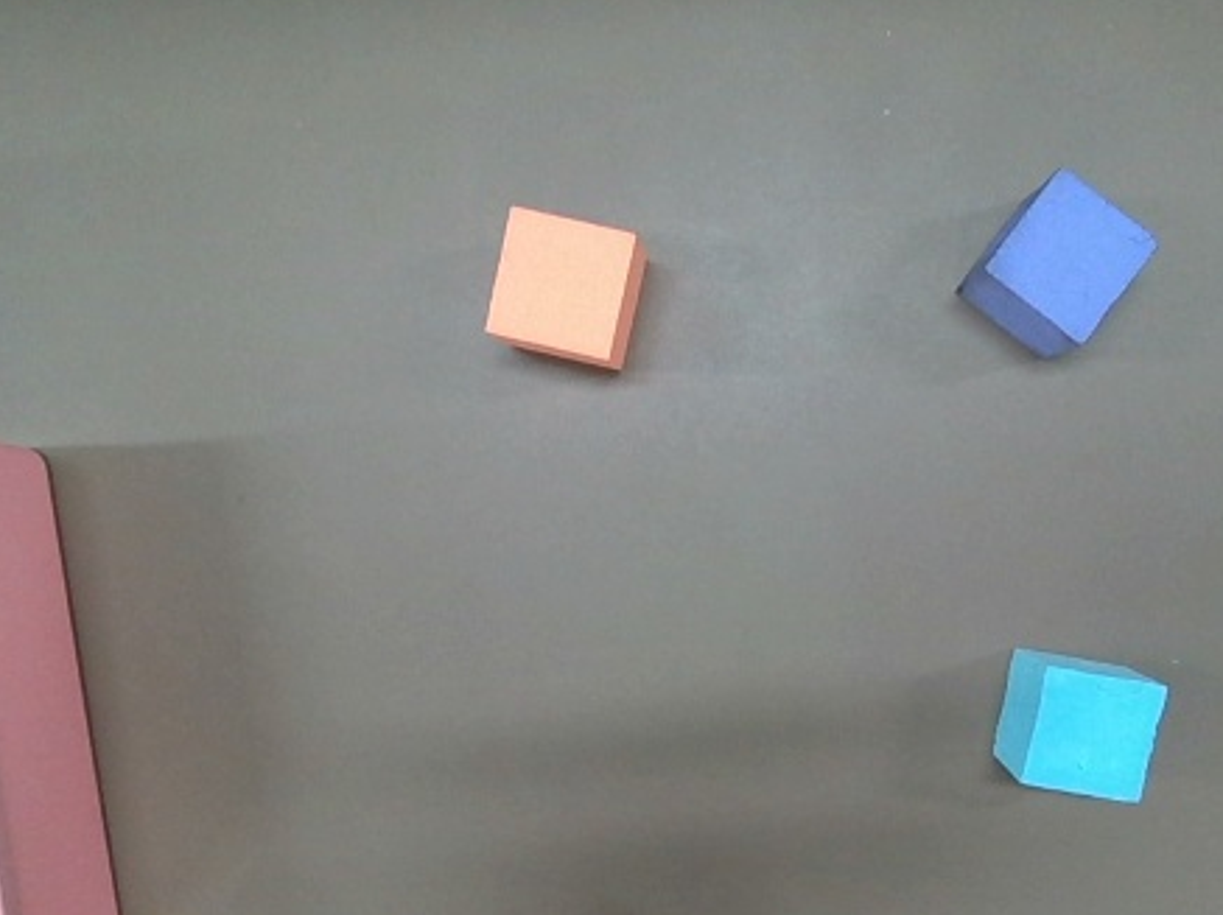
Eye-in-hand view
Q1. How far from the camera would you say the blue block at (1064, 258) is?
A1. Somewhere near 19.5 inches.

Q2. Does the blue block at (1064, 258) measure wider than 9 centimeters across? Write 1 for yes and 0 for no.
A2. 0

